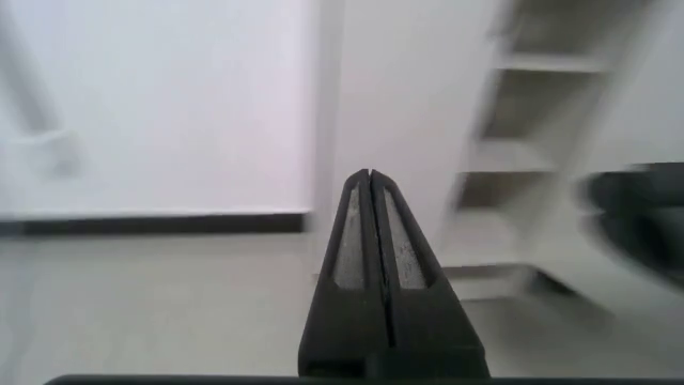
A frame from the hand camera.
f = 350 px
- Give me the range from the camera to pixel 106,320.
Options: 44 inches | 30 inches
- 30 inches
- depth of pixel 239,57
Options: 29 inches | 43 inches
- 29 inches
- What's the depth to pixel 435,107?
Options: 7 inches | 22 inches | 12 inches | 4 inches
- 22 inches
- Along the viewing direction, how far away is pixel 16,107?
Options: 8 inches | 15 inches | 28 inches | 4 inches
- 28 inches
